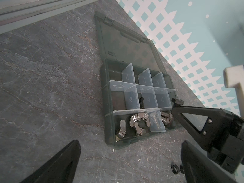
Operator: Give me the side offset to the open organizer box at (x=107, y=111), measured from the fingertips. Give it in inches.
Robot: Around 1.8 inches left.
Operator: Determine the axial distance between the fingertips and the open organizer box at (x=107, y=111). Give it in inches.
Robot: 4.7 inches ahead.
